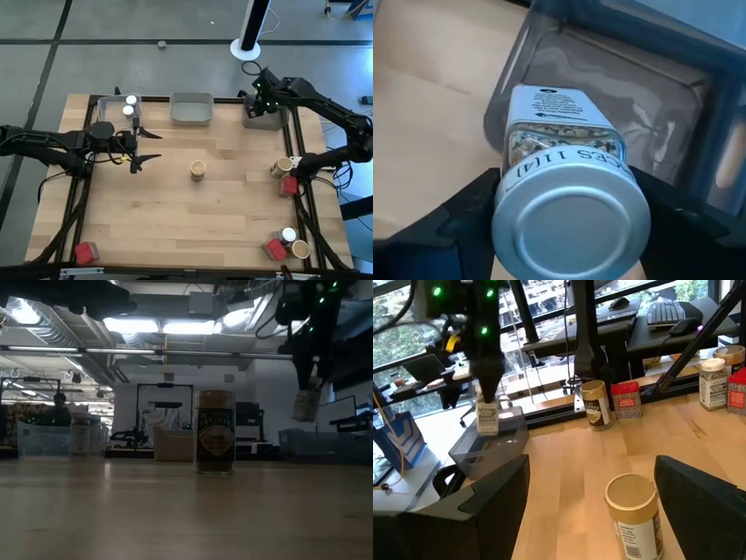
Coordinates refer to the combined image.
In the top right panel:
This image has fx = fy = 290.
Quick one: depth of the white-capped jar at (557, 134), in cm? Approximately 9.7cm.
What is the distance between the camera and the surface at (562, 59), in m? Around 0.294m.
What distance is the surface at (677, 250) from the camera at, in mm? Depth: 74mm.
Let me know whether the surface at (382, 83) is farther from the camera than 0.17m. yep
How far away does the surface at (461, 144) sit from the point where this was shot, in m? The depth is 0.277m.
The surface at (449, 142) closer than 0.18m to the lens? nope
